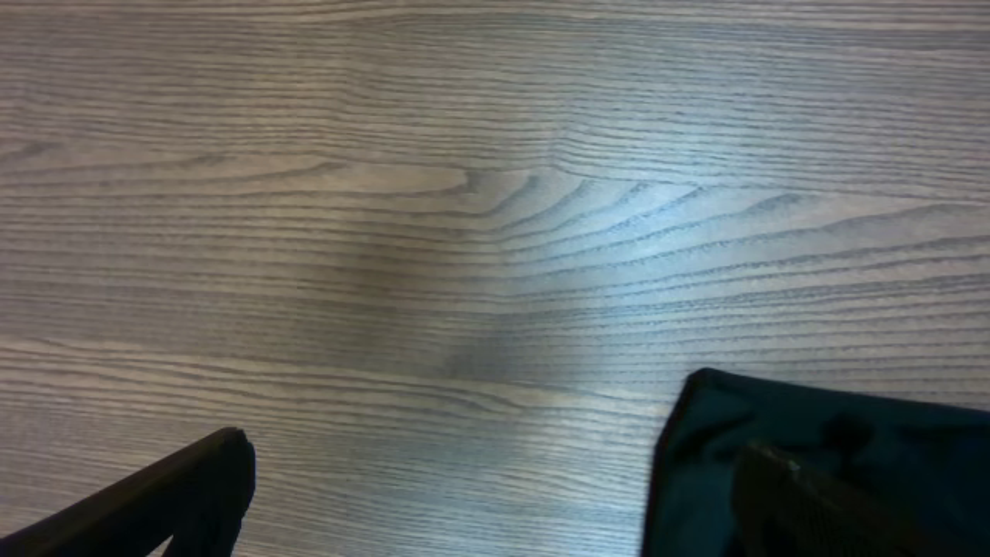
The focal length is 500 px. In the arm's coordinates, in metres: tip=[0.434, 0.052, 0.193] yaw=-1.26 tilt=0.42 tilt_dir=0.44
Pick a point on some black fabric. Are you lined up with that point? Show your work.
Black fabric: at (905, 449)
Going straight down, the gripper lands at: (514, 325)
Offset right in the picture ~ 0.222 m
Offset up in the picture ~ -0.067 m
Picture right, in the arm's axes = (cos(yaw), sin(yaw)) = (cos(-1.26), sin(-1.26)) = (0.306, -0.952)
Picture up, in the arm's axes = (-sin(yaw), cos(yaw)) = (0.952, 0.306)
Move = offset right * picture right + offset up * picture up = 0.222 * (0.306, -0.952) + (-0.067) * (0.952, 0.306) = (0.004, -0.232) m
New position = tip + move = (0.434, 0.052) + (0.004, -0.232) = (0.438, -0.180) m
Distance to move = sqrt(0.004**2 + (-0.232)**2) = 0.232 m
Lined up (within 0.02 m)? 0.232 >= 0.02, so no
